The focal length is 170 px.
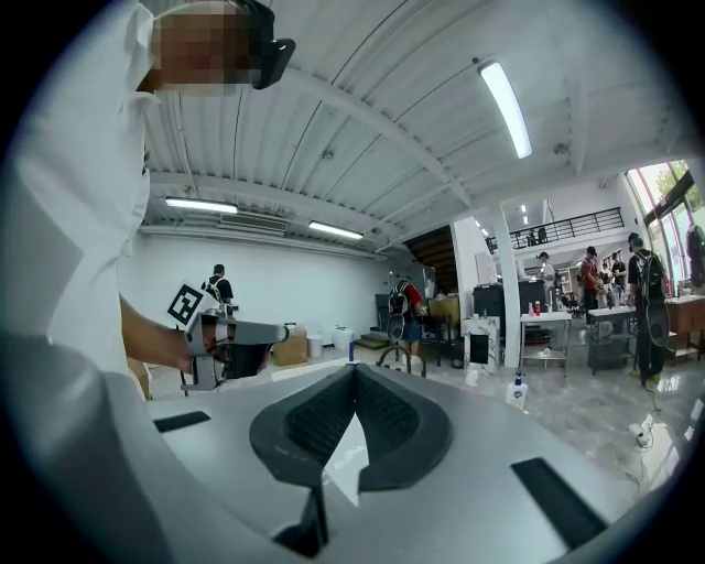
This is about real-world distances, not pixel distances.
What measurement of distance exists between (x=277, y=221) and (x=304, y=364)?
9.268ft

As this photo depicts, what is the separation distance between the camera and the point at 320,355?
3.328m

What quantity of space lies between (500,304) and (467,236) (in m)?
1.793

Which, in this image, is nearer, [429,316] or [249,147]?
[249,147]

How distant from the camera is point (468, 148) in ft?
4.819

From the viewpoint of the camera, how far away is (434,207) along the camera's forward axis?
2919mm

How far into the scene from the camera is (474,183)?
2.092 m

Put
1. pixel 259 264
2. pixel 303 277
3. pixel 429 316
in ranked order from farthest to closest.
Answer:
pixel 303 277, pixel 259 264, pixel 429 316

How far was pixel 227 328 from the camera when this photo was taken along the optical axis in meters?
0.213

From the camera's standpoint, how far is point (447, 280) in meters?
4.338

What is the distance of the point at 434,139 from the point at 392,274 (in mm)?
4315

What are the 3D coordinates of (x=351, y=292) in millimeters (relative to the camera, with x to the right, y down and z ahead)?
(-83, 257, 4671)

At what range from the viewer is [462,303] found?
9.269 ft

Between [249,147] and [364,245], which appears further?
[364,245]

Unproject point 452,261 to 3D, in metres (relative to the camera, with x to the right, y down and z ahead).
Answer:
(2.605, -0.585, 4.065)

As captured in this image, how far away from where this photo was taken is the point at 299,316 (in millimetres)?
3787

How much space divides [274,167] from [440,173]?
218.2 cm

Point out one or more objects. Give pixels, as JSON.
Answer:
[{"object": "small white bottle", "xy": [517, 391]}]
